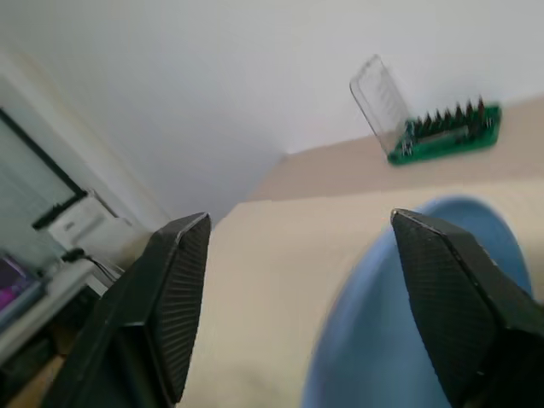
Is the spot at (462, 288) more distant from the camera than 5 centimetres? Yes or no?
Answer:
yes
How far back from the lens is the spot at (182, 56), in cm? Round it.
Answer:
approx. 82 centimetres
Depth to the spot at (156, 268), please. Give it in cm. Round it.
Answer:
approx. 7 centimetres
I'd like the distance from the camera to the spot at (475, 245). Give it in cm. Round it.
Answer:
approx. 7 centimetres
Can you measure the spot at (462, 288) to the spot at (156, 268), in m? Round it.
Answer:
approx. 0.06 metres
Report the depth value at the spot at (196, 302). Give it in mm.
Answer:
approx. 83 millimetres
